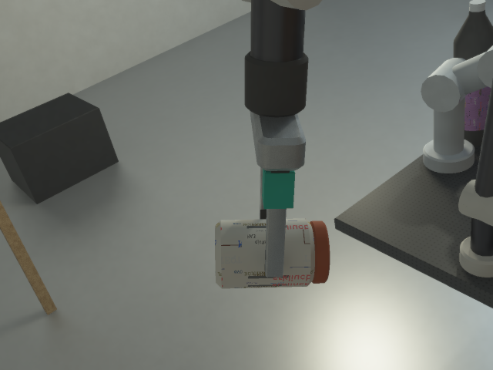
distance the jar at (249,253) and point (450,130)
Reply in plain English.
The vector from the jar at (249,253) to point (450,130) has a length of 2.4 feet.
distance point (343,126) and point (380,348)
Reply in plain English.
The vector from point (343,126) to point (380,348) has a length of 4.8 feet.
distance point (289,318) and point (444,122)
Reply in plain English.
The vector from point (289,318) to point (444,122) has a length of 3.2 feet.
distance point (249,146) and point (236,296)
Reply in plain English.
The vector from point (249,146) to point (236,296) has a length of 3.6 feet.
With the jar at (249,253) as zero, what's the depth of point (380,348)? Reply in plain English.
With the jar at (249,253) set to zero depth, point (380,348) sits at 3.8 feet.
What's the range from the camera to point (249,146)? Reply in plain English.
The depth of point (249,146) is 9.6 feet.
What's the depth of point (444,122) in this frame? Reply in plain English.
In this image, the depth of point (444,122) is roughly 3.7 feet.
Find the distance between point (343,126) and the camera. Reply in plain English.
Seen from the camera, point (343,126) lies at a depth of 9.5 feet.
